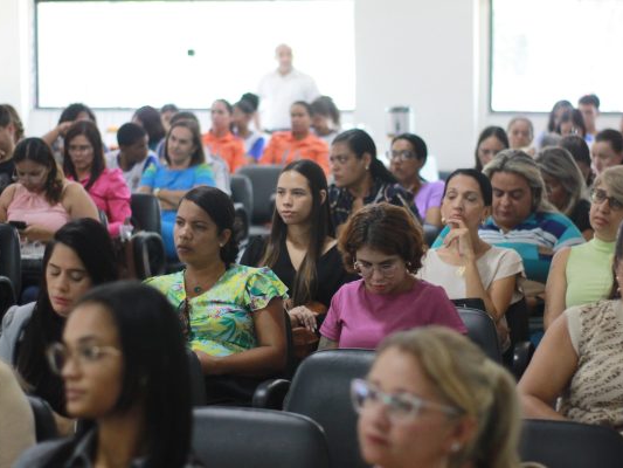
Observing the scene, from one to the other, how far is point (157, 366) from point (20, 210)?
148 inches

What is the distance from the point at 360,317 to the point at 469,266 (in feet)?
2.13

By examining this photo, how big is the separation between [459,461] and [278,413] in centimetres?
73

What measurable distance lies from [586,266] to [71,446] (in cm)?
239

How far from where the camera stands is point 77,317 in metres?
1.74

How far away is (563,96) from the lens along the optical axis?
11.4 metres

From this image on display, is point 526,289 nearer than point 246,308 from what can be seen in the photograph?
No

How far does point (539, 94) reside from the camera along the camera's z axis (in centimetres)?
1143

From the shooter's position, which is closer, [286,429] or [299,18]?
[286,429]

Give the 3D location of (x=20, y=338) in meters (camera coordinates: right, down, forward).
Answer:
(-0.75, 0.27, 3.05)

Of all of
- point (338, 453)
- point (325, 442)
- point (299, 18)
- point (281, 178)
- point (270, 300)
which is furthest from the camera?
point (299, 18)

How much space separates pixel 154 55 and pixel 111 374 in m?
11.0

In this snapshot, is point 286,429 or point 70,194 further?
point 70,194

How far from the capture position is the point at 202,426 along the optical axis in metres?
2.32

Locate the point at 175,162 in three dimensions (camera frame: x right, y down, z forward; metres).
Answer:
(-0.80, -0.43, 7.03)

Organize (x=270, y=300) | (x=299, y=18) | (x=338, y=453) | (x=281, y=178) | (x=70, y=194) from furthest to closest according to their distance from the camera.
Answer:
(x=299, y=18) → (x=70, y=194) → (x=281, y=178) → (x=270, y=300) → (x=338, y=453)

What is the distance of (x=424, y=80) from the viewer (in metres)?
11.1

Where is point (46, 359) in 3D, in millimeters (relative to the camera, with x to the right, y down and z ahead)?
(-658, 311, 2946)

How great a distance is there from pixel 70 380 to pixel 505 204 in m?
3.03

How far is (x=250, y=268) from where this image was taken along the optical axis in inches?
137

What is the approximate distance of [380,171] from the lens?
544 cm

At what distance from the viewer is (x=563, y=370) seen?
2.76 metres

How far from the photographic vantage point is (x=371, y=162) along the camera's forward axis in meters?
5.43
